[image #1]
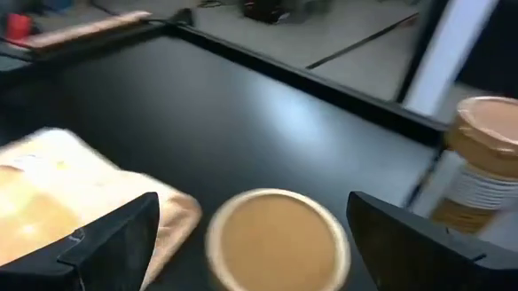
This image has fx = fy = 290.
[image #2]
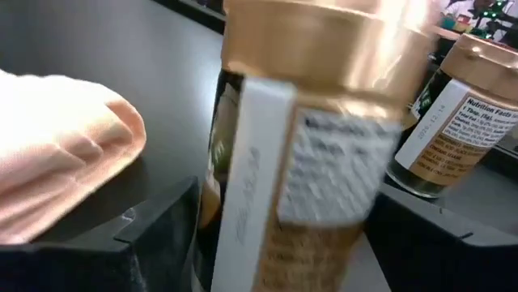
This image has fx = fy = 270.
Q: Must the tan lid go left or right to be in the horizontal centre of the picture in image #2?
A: Left.
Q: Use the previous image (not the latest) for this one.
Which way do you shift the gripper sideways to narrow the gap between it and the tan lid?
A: Right.
